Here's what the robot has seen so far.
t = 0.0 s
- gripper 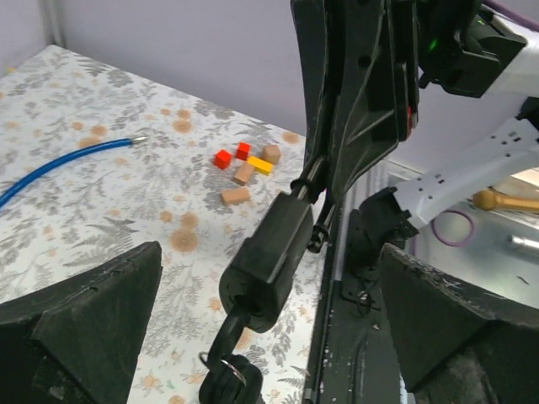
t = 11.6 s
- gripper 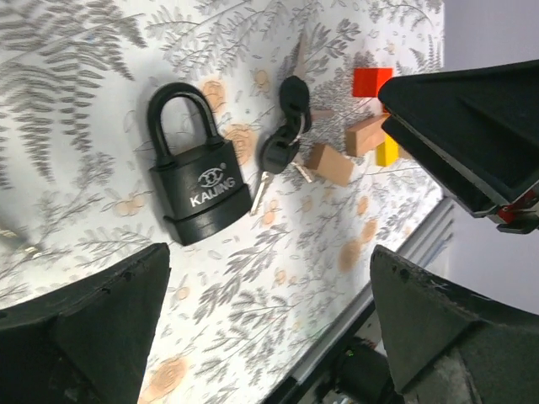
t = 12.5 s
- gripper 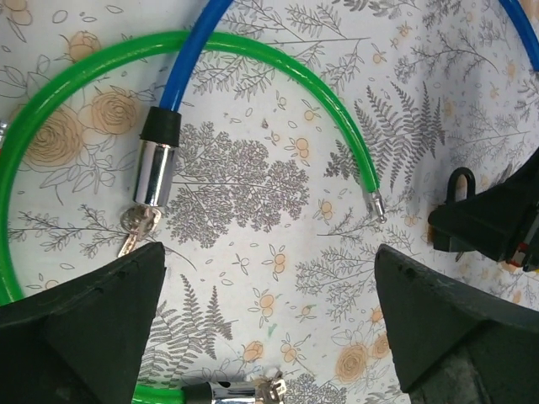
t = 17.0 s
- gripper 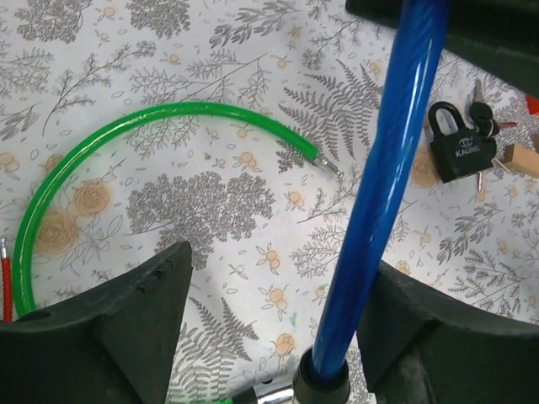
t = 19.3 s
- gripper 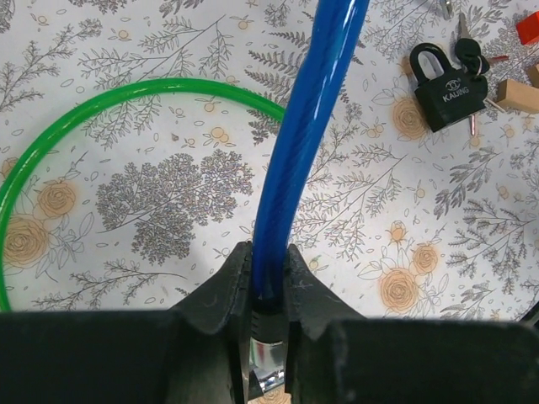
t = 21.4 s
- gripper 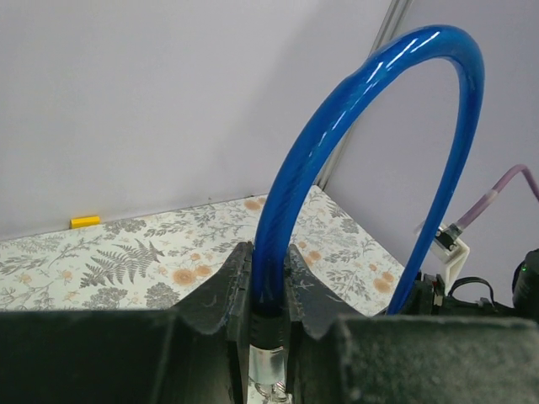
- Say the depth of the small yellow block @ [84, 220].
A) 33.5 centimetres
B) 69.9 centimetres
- B
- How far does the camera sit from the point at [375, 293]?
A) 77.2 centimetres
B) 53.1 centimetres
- A
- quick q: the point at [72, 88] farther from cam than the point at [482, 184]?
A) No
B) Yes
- A
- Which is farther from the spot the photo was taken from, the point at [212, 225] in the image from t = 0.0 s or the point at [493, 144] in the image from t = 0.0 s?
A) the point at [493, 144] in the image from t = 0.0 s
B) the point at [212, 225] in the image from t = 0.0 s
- B
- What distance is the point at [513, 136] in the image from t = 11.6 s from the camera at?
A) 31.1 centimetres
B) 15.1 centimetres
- B
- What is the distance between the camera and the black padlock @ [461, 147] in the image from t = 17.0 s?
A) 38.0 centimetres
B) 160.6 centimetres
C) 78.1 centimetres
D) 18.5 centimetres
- A
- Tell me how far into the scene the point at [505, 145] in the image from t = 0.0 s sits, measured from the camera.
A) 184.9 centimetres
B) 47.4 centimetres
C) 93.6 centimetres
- B
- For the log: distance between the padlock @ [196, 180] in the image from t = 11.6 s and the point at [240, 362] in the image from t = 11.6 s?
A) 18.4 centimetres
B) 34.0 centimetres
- A
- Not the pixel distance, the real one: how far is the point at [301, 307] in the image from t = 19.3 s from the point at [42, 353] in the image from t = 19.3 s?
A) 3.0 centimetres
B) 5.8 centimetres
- B
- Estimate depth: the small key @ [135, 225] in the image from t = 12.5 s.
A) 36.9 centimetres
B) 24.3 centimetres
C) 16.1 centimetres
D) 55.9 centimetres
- B
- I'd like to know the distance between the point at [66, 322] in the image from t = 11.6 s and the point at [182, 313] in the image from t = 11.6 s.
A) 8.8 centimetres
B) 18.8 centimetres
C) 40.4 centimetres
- B
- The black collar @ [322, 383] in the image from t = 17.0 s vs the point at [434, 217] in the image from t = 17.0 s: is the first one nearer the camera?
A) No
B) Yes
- B
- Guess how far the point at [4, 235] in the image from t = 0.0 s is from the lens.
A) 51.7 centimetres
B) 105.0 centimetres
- A
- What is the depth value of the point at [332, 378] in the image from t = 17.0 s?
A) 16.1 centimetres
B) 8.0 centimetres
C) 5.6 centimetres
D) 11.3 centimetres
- D
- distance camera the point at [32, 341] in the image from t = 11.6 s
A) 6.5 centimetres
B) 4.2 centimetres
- A
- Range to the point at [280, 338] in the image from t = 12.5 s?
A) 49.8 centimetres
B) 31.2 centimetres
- B
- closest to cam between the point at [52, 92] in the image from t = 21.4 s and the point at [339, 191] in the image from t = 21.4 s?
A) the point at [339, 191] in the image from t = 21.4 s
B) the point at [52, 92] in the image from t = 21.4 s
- B
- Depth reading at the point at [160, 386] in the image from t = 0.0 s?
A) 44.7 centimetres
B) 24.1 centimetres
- A
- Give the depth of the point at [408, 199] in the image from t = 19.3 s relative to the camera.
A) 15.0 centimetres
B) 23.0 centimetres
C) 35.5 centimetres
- C
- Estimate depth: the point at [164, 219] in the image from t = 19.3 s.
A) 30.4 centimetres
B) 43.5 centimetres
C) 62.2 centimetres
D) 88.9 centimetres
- A
